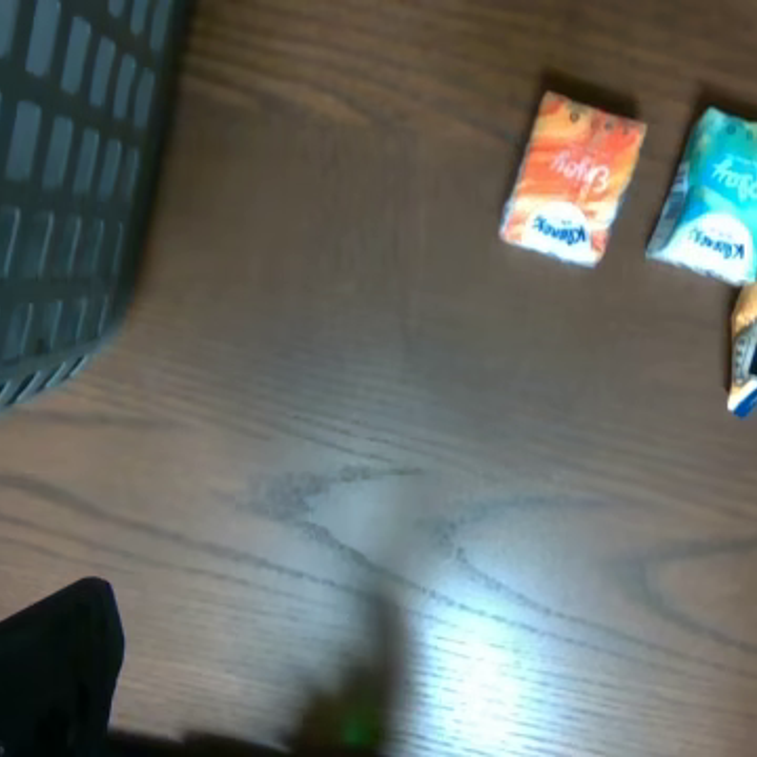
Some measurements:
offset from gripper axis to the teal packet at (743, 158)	0.144 m to the right, 0.024 m up
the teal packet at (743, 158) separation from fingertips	0.306 m
